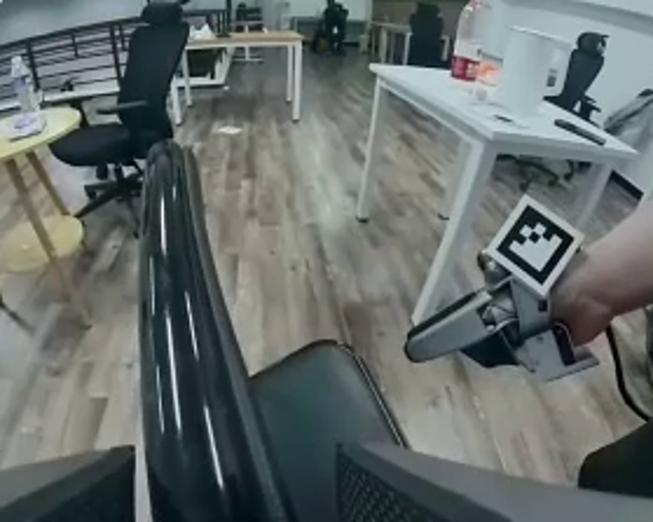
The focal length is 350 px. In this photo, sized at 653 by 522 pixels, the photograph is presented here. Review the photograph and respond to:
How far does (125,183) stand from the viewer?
65.48 inches

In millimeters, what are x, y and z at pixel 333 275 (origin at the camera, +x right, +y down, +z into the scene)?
(31, 59, 1511)

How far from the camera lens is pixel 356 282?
1.492 meters

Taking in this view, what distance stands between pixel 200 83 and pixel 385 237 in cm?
365.1

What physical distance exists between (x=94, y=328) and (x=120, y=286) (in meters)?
0.237

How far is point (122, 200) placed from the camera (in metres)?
1.817

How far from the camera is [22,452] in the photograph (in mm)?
688

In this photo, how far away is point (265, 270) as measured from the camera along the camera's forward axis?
58.43 inches

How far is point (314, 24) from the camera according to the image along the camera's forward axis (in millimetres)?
5531

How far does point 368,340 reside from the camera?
125.1cm

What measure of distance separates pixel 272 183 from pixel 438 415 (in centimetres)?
157.9

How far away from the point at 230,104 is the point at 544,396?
363.4 centimetres

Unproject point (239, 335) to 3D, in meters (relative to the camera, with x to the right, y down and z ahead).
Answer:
(-0.297, 0.264, 1.193)

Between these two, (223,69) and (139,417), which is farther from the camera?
(223,69)

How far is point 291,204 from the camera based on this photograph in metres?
1.933

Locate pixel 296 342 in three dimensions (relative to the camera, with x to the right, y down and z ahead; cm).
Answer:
(-9.9, 28.2, 119.9)

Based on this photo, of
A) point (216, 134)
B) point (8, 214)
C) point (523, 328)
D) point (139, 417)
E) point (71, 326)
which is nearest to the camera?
point (523, 328)

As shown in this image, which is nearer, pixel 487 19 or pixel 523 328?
pixel 523 328

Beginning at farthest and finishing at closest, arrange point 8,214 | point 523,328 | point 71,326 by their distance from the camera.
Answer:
point 8,214, point 71,326, point 523,328

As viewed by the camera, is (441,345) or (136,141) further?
(136,141)

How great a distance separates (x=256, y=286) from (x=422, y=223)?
998 mm

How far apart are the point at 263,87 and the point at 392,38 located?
304.5cm

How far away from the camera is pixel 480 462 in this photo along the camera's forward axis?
0.930 m
